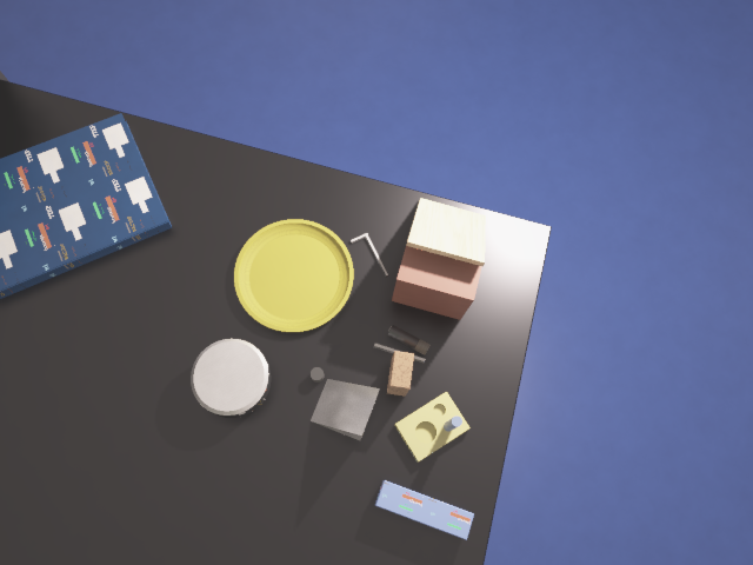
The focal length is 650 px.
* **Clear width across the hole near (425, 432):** 24 mm
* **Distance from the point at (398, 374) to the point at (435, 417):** 75 mm
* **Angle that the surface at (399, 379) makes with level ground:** 1°
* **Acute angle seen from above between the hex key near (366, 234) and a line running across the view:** 64°
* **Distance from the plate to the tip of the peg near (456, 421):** 57 mm
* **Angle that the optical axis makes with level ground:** 72°
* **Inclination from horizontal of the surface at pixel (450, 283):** 0°
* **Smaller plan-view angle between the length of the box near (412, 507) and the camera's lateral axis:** 20°
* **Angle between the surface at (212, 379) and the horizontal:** 0°
